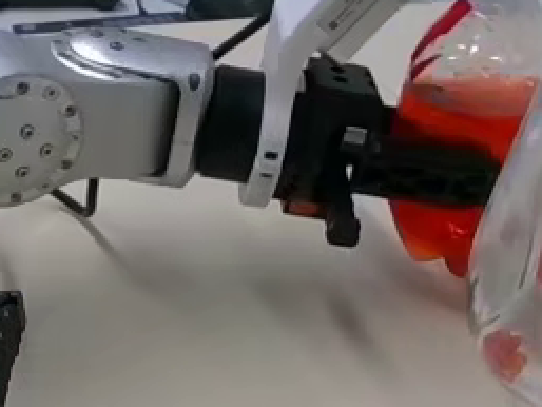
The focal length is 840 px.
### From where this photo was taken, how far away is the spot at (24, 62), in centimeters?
roughly 30.1 cm

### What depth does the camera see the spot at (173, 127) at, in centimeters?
roughly 33.8 cm

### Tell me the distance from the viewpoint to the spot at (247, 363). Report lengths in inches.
roughly 13.4 in

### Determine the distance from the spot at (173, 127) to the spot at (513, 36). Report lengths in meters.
roughly 0.138 m

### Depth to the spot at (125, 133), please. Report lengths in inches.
roughly 13.0 in

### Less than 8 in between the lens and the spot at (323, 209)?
no

